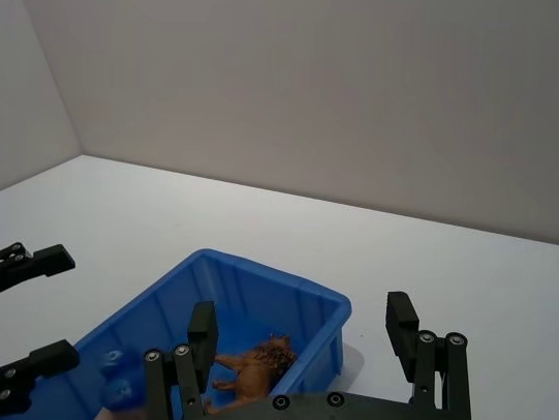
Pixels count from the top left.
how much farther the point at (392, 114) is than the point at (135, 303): 5.3 in
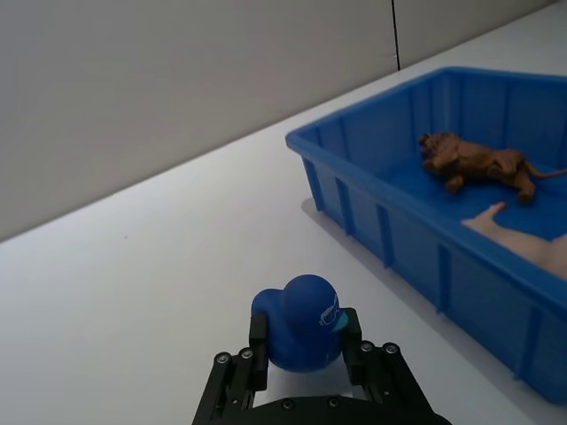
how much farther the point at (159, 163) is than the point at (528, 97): 9.0 in
